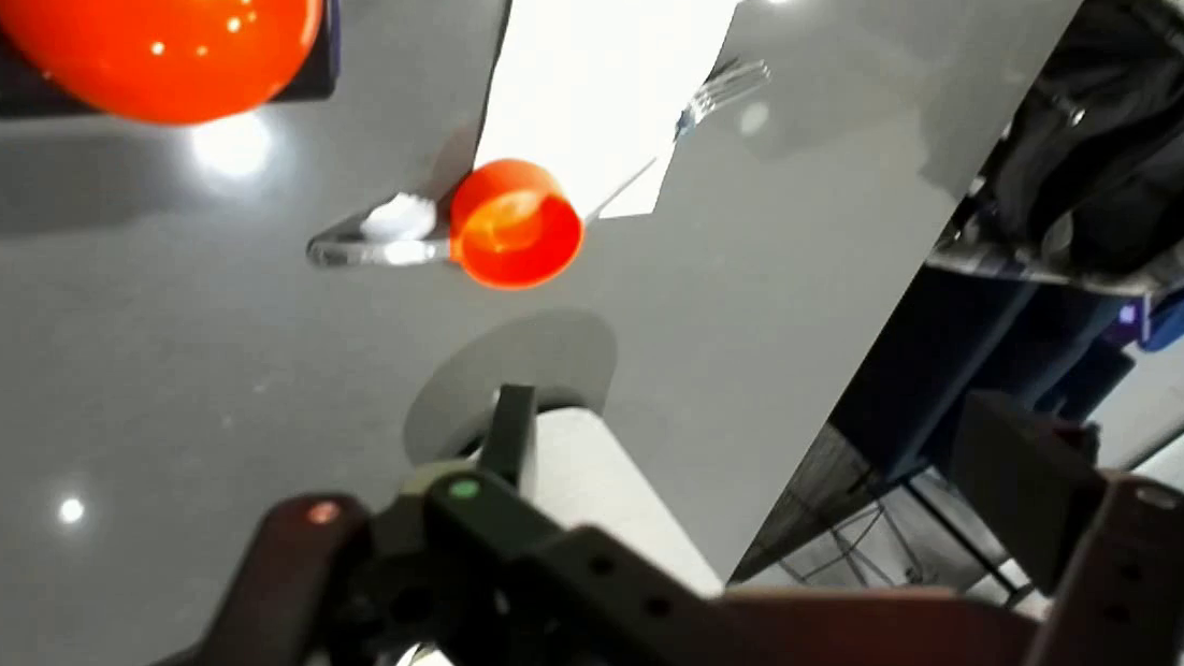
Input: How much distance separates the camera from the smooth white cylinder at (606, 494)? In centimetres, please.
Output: That's 60.8 cm.
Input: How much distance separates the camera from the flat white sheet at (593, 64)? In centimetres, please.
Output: That's 43.9 cm.
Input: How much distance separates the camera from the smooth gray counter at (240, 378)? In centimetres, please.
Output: That's 45.7 cm.
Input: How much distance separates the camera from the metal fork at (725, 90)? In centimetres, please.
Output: That's 51.8 cm.
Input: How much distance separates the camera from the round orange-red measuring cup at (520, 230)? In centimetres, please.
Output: That's 46.6 cm.
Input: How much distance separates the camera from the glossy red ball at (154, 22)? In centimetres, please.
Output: That's 20.8 cm.
